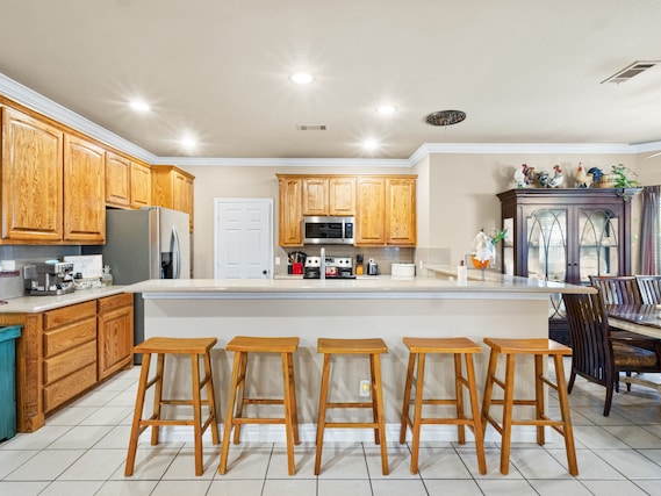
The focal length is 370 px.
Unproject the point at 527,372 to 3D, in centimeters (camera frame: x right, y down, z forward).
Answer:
(135, 85, 253)

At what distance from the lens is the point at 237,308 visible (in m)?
2.48

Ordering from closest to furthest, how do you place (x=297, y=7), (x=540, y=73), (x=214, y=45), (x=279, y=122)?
(x=297, y=7) → (x=214, y=45) → (x=540, y=73) → (x=279, y=122)

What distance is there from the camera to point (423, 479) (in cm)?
208

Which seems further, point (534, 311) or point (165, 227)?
point (165, 227)

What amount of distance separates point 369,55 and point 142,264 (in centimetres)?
307

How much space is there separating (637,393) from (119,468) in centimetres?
416

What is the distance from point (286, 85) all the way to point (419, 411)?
8.26 feet

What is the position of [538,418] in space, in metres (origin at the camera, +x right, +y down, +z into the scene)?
(1.36, 1.12, 2.43)

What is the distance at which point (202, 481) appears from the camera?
203 cm

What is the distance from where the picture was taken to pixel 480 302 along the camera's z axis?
252 centimetres

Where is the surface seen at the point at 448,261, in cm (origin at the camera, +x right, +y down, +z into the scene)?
(151, 18, 471)

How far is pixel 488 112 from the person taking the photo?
3526mm

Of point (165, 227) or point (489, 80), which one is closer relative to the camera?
point (489, 80)

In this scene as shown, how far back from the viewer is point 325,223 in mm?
5086

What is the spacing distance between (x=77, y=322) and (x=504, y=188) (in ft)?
15.9

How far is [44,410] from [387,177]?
4.40 meters

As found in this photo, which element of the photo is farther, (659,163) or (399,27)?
(659,163)

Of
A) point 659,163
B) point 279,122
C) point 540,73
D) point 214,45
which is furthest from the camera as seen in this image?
point 659,163

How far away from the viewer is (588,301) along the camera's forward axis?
2968 millimetres

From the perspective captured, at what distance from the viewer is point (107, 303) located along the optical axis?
135 inches

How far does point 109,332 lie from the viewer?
11.5ft

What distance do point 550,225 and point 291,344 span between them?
3652 mm
